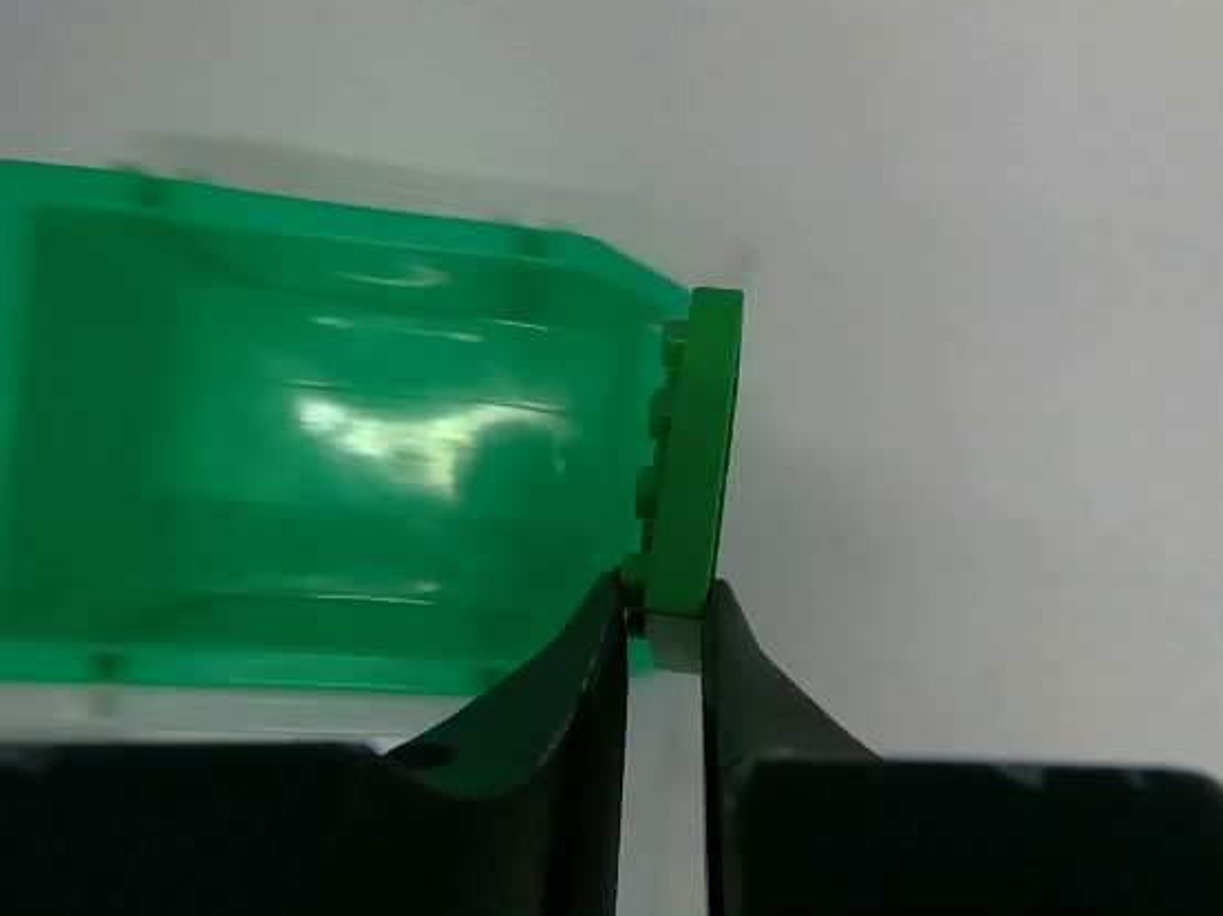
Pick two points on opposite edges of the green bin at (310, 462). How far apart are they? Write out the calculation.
True size ~ 11.9 cm
Edges: (331, 690), (346, 207)
Apparent size = sqrt((346 - 331)**2 + (690 - 207)**2) = 483 px
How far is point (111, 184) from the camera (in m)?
0.200
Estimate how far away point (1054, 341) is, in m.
0.341
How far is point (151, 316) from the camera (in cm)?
26.6
